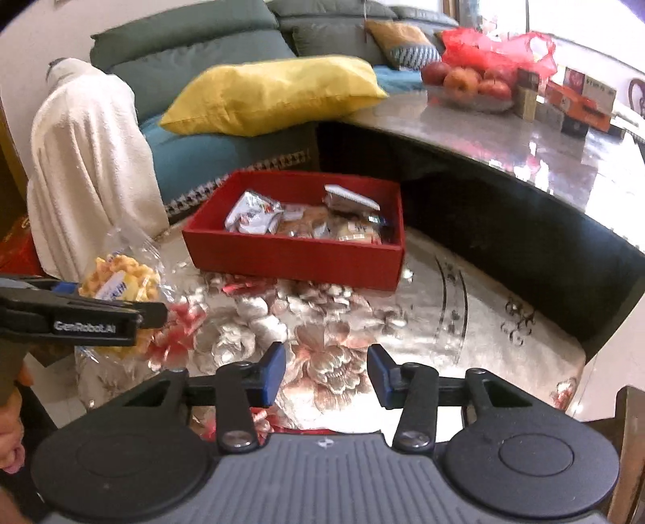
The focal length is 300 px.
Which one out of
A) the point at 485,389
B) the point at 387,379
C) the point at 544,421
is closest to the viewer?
the point at 544,421

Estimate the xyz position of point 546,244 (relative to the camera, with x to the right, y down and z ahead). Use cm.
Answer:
(26.8, -4.3, 29.1)

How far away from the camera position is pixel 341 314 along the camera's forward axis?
35.0 cm

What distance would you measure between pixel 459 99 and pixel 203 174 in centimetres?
53.5

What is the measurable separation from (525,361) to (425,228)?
0.262m

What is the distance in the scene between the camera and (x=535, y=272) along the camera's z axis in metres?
0.324

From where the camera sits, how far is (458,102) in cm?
51.5

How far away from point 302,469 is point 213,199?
1.449ft

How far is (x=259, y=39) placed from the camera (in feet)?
3.033

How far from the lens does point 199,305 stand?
1.205 ft

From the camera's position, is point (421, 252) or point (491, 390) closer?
point (491, 390)

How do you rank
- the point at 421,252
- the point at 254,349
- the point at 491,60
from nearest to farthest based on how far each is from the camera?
1. the point at 254,349
2. the point at 421,252
3. the point at 491,60

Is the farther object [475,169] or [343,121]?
[343,121]

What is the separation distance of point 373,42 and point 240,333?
1507 millimetres

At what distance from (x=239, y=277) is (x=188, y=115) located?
12.70 inches

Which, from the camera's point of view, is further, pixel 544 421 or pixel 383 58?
pixel 383 58

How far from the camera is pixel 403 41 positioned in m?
1.077

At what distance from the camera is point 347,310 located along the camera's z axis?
1.167ft

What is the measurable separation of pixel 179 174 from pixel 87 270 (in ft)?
0.787

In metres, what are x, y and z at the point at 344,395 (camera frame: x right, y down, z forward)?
(0.019, 0.112, 0.276)

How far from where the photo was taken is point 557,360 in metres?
0.275

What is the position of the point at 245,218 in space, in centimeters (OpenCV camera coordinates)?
(-10.8, -8.4, 39.5)

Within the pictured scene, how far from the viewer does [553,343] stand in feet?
0.972
